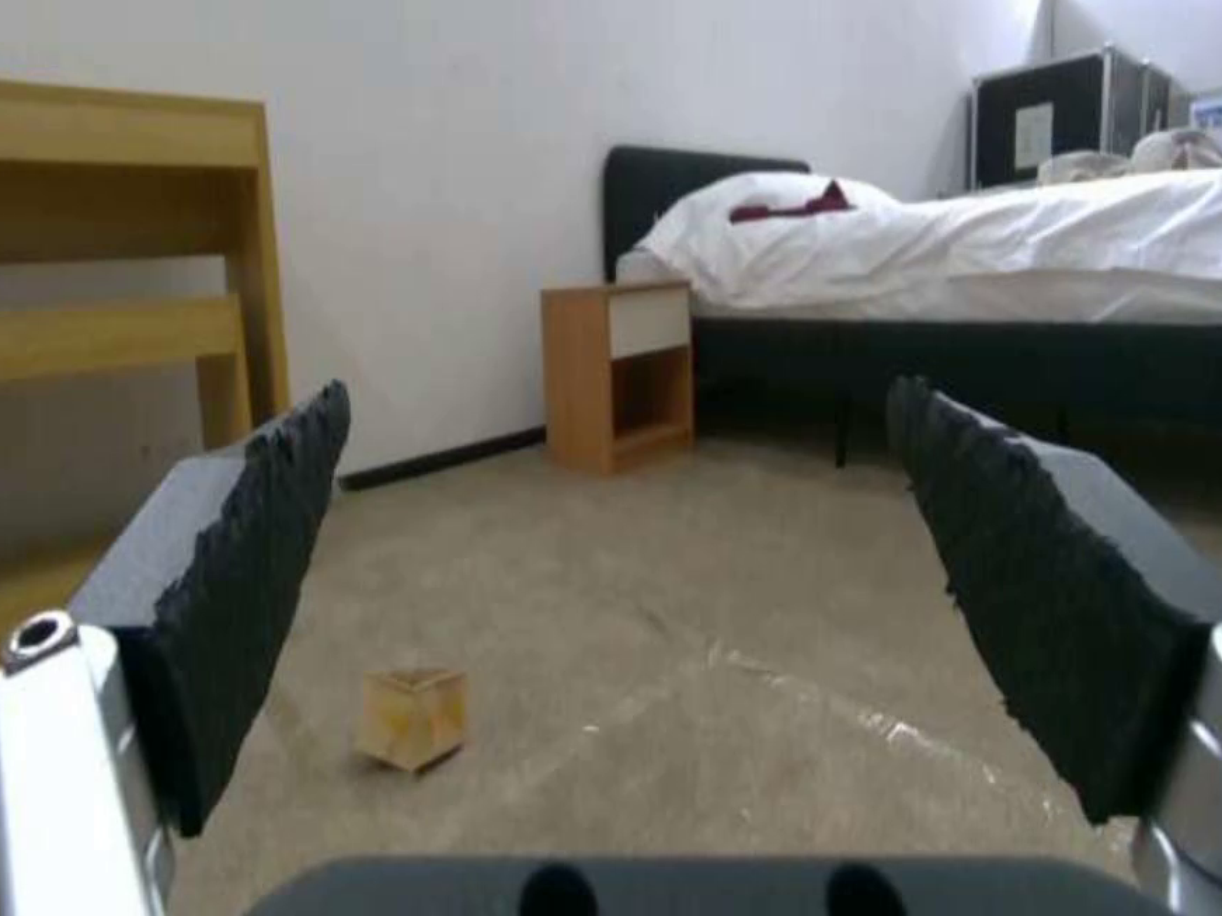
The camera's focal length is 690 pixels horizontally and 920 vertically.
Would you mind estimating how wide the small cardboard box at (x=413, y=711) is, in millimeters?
Something like 139 mm.

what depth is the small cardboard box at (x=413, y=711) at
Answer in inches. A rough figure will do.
Its depth is about 36 in.

